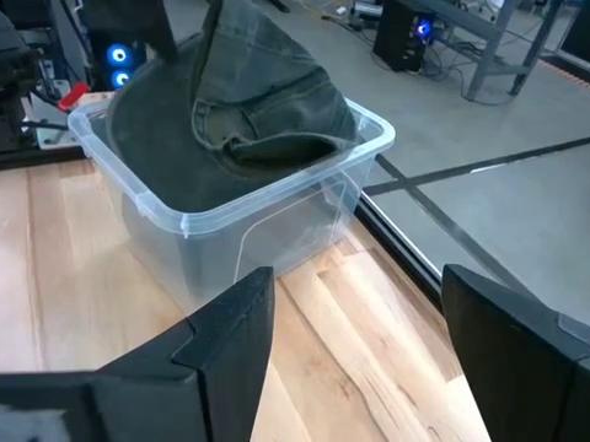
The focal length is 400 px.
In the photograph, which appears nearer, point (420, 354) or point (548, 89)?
point (420, 354)

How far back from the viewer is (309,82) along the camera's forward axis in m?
0.356

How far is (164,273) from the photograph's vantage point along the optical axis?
0.391 m

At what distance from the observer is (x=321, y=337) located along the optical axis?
38.9cm

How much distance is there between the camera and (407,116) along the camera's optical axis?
111.17 inches

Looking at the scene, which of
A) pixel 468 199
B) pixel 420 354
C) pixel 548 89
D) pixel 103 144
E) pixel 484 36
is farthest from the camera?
pixel 548 89

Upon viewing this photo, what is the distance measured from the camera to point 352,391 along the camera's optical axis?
35.0 cm

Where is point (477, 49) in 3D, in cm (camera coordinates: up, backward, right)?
(145.6, -325.7, 155.0)

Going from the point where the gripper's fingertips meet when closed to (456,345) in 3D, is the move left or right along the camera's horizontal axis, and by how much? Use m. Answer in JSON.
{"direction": "right", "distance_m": 0.020}

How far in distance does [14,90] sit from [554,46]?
5364 mm

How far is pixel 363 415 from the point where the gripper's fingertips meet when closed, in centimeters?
27.4

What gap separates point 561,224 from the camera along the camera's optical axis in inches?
80.89

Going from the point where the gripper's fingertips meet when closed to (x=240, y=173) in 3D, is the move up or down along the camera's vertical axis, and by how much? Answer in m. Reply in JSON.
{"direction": "up", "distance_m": 0.059}

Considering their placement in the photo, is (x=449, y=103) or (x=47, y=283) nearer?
(x=47, y=283)

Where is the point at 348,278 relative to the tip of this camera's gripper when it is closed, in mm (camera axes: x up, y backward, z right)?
(-46, -340, 41)

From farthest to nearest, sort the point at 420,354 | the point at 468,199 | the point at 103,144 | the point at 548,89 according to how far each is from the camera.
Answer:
1. the point at 548,89
2. the point at 468,199
3. the point at 420,354
4. the point at 103,144

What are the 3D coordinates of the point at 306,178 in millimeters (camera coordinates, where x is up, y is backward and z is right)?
(35, -328, 10)

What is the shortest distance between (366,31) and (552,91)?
6.542 feet

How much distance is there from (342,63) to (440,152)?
1.455 m

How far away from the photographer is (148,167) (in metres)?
0.346

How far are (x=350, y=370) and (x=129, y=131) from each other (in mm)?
285

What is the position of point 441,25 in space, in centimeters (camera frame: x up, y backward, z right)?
(168.9, -332.9, 126.6)

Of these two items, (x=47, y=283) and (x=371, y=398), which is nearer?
(x=371, y=398)

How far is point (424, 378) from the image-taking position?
36.5cm

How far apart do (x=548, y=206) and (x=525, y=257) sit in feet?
1.789

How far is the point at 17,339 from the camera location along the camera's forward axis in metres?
0.355

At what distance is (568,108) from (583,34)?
123.9cm
